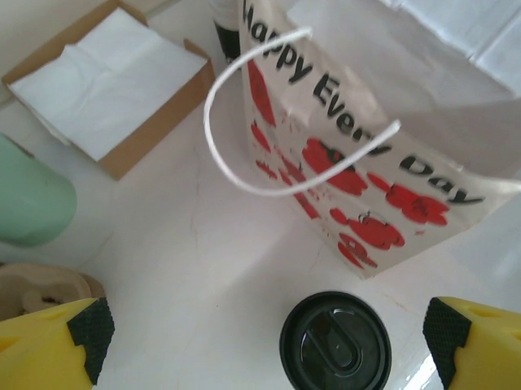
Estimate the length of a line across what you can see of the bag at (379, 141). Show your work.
Actual size ≈ 18.5 cm
Edge pixels: (241, 41), (483, 217)
Size in the image = sqrt((483 - 241)^2 + (217 - 41)^2) = 299 px
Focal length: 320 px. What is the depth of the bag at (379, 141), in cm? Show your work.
Distance = focal length * actual size / size in the image = 320 * 18.5 / 299 = 19.8 cm
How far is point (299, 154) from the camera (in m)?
0.255
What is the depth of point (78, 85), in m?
0.441
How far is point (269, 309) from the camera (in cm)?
37.0
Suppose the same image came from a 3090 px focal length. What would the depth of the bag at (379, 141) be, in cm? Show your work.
Distance = focal length * actual size / size in the image = 3090 * 18.5 / 299 = 191.2 cm
